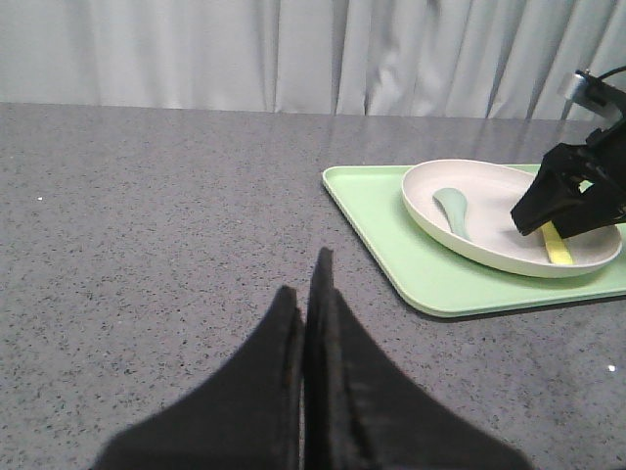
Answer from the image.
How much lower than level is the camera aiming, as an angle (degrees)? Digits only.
32
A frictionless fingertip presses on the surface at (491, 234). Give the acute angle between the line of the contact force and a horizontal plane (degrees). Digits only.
88
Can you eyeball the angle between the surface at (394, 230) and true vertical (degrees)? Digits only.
89
